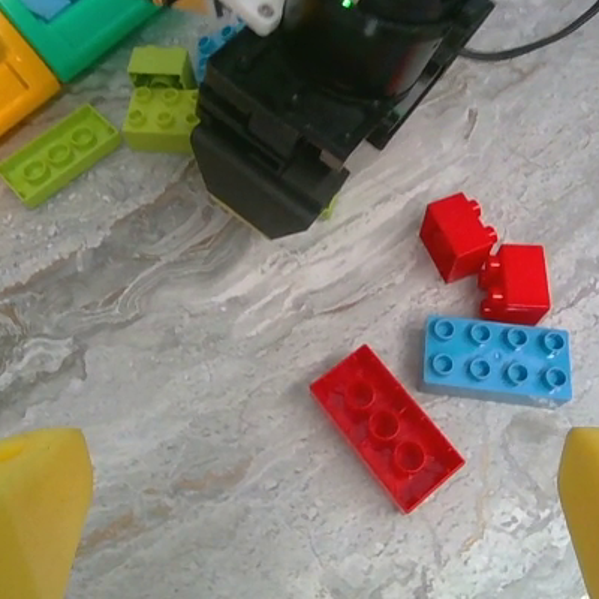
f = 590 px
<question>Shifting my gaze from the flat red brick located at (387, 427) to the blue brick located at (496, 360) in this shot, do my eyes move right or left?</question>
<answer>Right</answer>
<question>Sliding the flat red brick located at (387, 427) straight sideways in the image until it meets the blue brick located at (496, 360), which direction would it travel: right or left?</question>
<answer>Right</answer>
